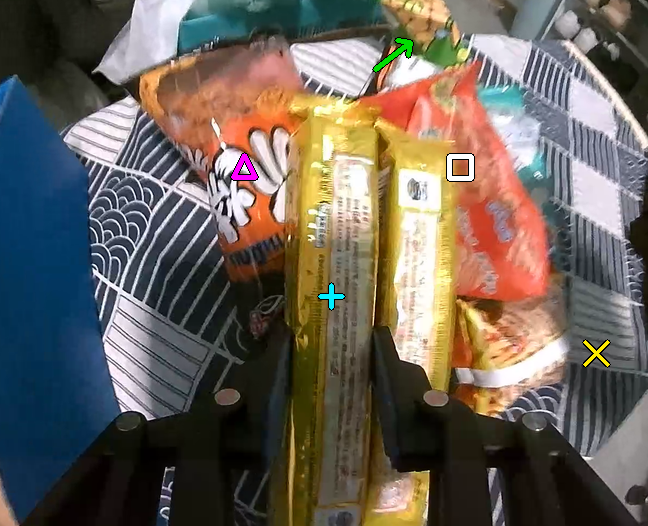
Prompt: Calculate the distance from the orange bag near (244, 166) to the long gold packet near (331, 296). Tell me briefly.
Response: Best guess: 6.7cm.

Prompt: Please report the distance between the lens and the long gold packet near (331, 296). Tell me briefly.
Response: Roughly 11.1cm from the viewpoint.

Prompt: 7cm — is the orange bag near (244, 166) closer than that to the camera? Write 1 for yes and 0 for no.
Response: 0

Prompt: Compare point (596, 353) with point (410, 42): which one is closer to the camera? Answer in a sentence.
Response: The closer one is point (596, 353).

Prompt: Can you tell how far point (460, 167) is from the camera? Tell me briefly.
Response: Estimated at 16.1cm.

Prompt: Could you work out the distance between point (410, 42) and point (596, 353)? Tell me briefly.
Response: 28.9cm

